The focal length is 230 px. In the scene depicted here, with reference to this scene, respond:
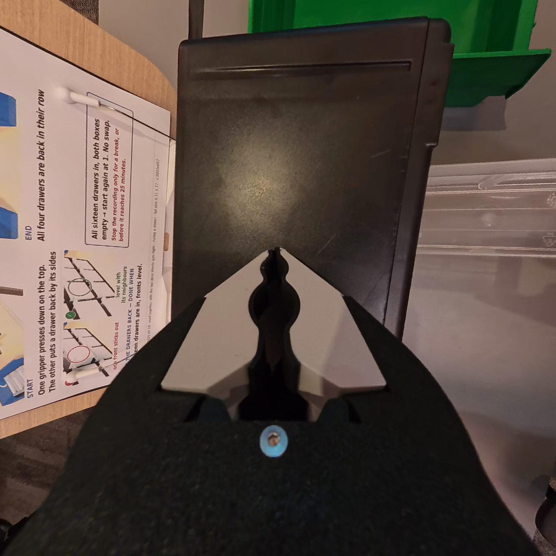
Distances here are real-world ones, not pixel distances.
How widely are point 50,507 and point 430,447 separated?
0.077m

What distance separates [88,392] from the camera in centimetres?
23.0

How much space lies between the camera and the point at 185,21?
35.4 centimetres

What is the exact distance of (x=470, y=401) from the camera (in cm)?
34.5

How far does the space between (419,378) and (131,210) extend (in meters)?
0.264

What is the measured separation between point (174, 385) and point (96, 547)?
0.030 m

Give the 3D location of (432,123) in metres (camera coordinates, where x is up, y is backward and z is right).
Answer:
(0.085, -0.130, 0.085)

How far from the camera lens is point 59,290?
0.201 m

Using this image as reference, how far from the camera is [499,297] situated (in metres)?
0.324

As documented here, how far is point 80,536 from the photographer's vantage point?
3.8 cm

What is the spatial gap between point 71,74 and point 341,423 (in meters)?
0.294

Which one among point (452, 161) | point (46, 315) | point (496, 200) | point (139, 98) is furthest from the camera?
point (452, 161)

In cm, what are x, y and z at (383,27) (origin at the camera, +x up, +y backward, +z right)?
(13.7, -12.9, 5.8)

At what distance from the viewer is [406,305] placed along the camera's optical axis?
0.476 feet

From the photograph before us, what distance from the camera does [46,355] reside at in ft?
0.663

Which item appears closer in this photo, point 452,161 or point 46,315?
point 46,315

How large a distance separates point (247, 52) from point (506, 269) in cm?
39.3

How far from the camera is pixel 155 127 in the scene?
9.18 inches

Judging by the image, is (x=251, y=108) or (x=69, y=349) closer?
(x=251, y=108)

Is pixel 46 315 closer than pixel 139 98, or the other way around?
pixel 46 315

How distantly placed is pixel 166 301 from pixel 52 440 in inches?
72.81

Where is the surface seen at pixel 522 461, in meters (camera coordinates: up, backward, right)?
(-0.267, -0.342, 0.356)

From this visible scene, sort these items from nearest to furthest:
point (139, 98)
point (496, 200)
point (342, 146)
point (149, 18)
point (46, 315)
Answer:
point (496, 200) → point (342, 146) → point (46, 315) → point (139, 98) → point (149, 18)
